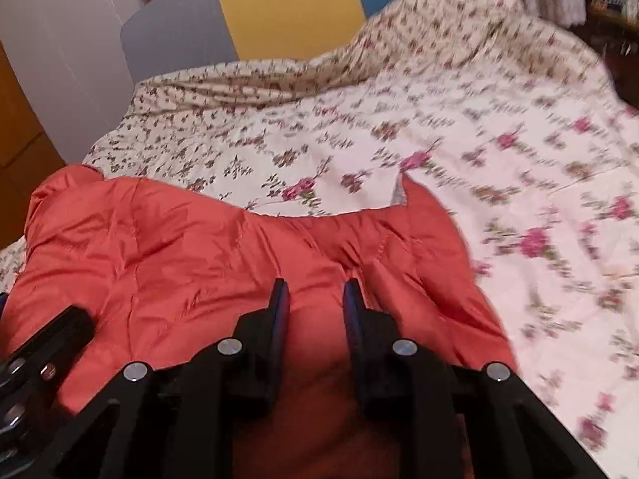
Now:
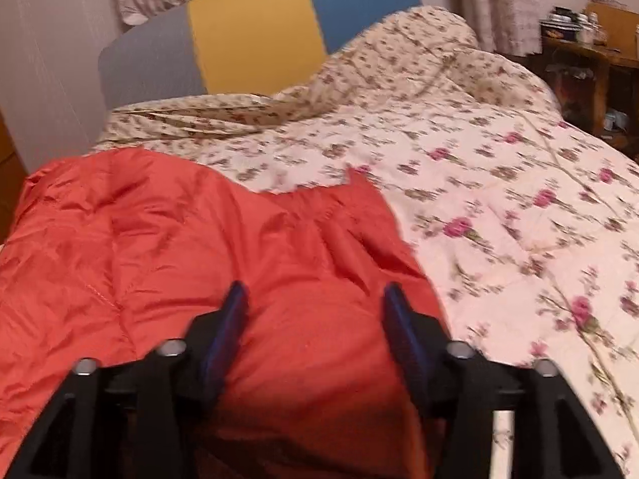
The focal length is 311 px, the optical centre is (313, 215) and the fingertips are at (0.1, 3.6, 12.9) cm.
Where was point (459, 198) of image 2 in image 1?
[534, 202]
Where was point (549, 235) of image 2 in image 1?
[627, 258]
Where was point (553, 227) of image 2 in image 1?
[631, 248]
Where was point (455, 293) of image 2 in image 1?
[531, 332]
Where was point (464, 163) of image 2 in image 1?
[534, 155]
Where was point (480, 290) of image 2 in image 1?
[557, 327]
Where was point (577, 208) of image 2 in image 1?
out of view
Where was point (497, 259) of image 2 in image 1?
[575, 285]
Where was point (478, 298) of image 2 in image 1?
[555, 338]
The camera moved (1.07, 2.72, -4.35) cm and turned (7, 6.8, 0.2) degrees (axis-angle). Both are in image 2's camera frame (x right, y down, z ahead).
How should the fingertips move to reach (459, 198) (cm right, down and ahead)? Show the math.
Match in image 1: (534, 202)
Lens distortion: noticeable, but triangulation still works here
Corrected for the turn = (534, 202) rotated by (-7, -6.8, -0.2) degrees = (483, 239)
Shift in y = 239 − 198 = 41 px
Pixels from centre = 239 − 215 = 24 px
Depth = (focal length × move down − pixels from centre × move ahead) / shift = (311 × 2.72 − 24 × (-4.35)) / 41 = (845.92 − (-104.4)) / 41 = 950.32 / 41 = 23.2 cm
Right of the camera ≈ 11.9 cm
Down from the camera ≈ -1.4 cm
Offset = (right, down, depth) − fingertips = (11.9, -1.4, 23.2) − (0.1, 3.6, 12.9) = (11.8, -5.0, 10.3) cm
Between the fingers? no
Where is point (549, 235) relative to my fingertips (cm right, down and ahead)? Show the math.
Match in image 1: (627, 258)
Lens distortion: too large to triangulate
Depth by eye ≈ 17.9 cm
Right of the camera ≈ 17.3 cm
Down from the camera ≈ 1.5 cm
Offset = (right, down, depth) − fingertips = (17.3, 1.5, 17.9) − (0.1, 3.6, 12.9) = (17.2, -2.1, 5.0) cm
Between the fingers? no
